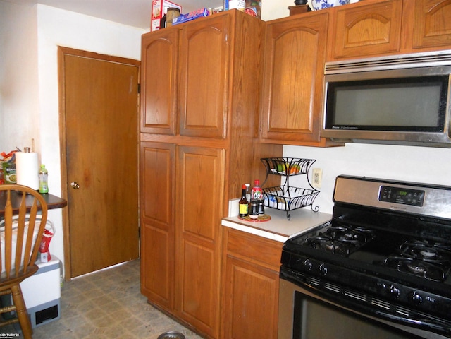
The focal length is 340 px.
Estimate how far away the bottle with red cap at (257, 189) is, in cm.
200.2
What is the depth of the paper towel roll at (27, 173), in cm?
253.5
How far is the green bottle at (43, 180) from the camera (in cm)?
263.5
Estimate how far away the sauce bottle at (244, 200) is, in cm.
200.0
